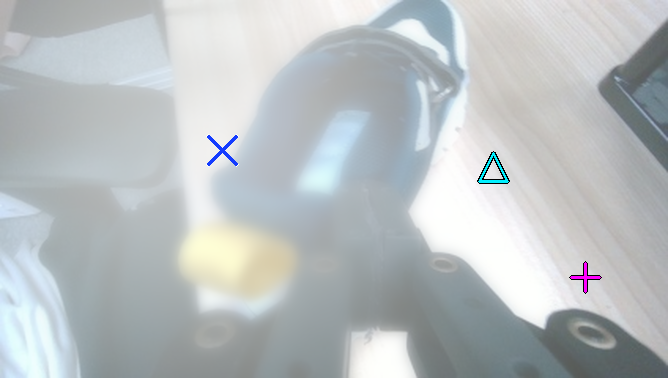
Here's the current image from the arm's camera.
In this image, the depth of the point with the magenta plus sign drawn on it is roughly 18.0 cm.
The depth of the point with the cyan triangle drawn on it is 21.2 cm.
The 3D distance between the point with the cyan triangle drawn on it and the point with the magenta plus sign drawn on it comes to 7.6 cm.
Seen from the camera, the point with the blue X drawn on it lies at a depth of 23.4 cm.
